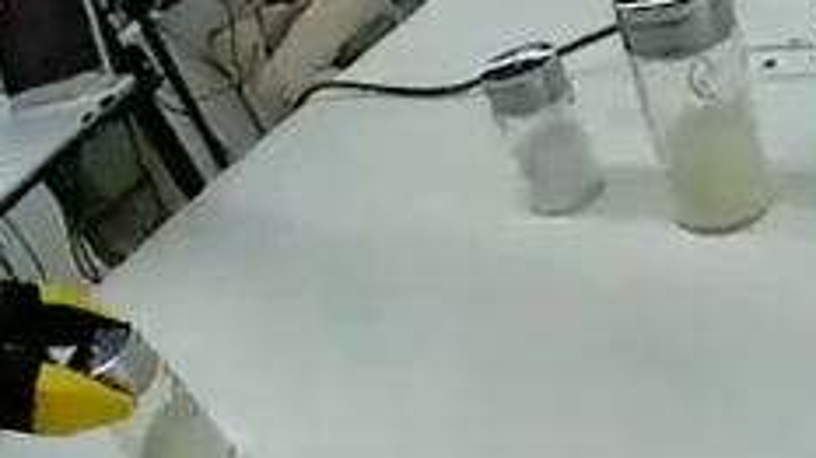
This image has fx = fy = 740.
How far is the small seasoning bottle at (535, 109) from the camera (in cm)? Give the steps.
Real size ≈ 9.3 cm
Endpoints: (513, 51), (574, 207)
Apparent size = sqrt((574 - 513)^2 + (207 - 51)^2) = 168 px
Distance = focal length * real size / apparent size = 740 * 9.3 / 168 = 41.0 cm
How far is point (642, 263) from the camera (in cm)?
35.4
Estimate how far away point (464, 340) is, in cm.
35.8
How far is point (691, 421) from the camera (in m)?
0.27
